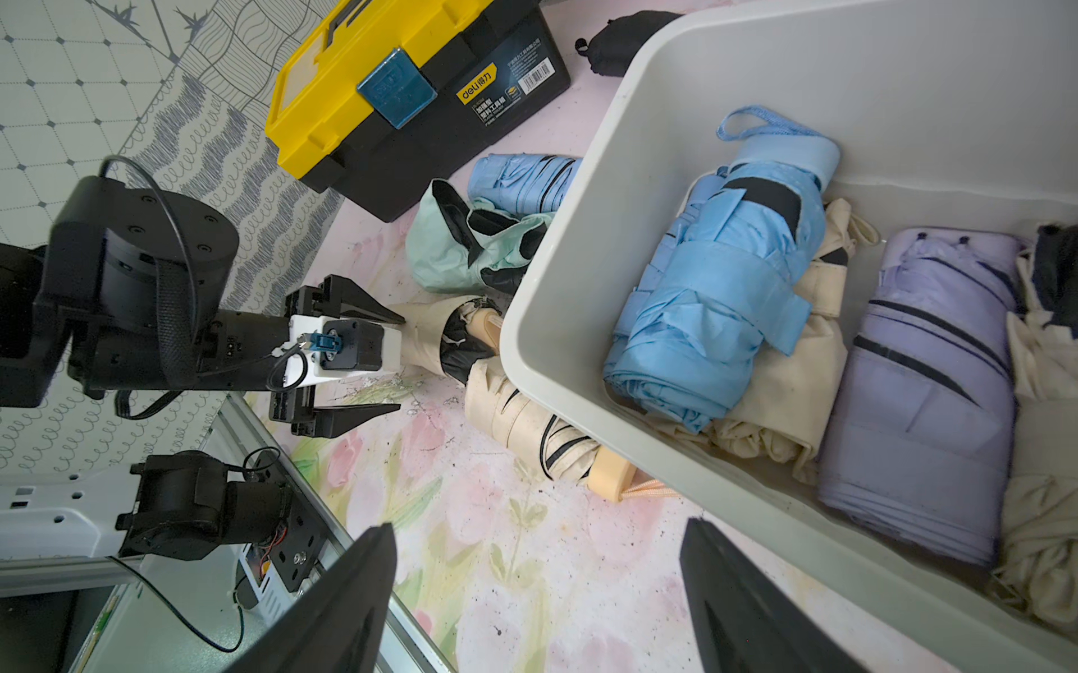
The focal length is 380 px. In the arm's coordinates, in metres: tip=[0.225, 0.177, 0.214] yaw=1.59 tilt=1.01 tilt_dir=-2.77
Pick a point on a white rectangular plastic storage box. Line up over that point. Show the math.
White rectangular plastic storage box: at (584, 262)
Where the gripper would land: (680, 536)
Error right in the picture ≈ -0.012 m
Error up in the picture ≈ 0.134 m
Picture right, in the arm's axes = (cos(yaw), sin(yaw)) = (cos(1.59), sin(1.59)) = (-0.019, 1.000)
Picture up, in the arm's axes = (-sin(yaw), cos(yaw)) = (-1.000, -0.019)
Move = error right × picture right + error up × picture up = -0.012 × (-0.019, 1.000) + 0.134 × (-1.000, -0.019) = (-0.134, -0.015) m
New position = tip + move = (0.225, 0.177) + (-0.134, -0.015) = (0.091, 0.162) m
Distance to move = √((-0.134)² + (-0.015)²) = 0.135 m
Already lined up (within 0.02 m)? 0.135 ≥ 0.02, so no
